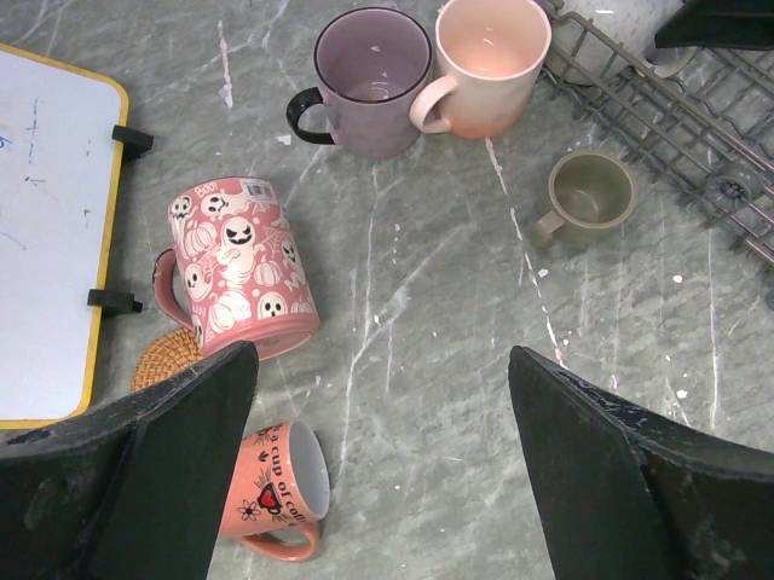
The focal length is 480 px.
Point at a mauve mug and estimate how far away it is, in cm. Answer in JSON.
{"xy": [373, 79], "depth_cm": 42.4}
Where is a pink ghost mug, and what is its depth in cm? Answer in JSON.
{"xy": [242, 272], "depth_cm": 31.2}
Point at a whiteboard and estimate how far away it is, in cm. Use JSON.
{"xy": [48, 230], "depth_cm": 36.4}
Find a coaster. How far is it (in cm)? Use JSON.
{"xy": [163, 359], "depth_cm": 37.9}
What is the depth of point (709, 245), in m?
0.399
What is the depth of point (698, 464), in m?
0.063
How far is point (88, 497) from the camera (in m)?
0.069
